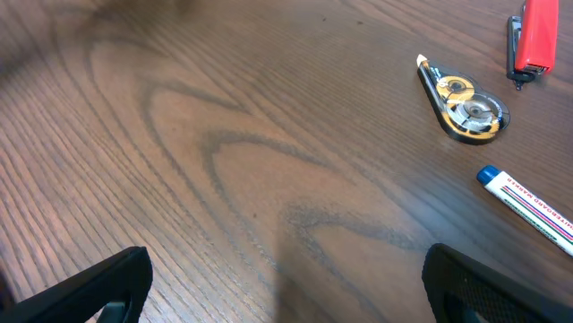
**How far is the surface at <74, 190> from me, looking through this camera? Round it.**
22 centimeters

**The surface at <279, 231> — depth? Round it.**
19 centimeters

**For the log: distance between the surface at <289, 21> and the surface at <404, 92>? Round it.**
15 centimeters

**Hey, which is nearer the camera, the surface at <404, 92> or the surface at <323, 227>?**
The surface at <323, 227>

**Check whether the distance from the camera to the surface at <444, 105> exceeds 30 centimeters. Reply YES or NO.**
NO

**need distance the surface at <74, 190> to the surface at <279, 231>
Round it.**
16 centimeters

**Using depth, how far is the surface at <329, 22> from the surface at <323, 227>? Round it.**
22 centimeters

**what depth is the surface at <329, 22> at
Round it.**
31 centimeters

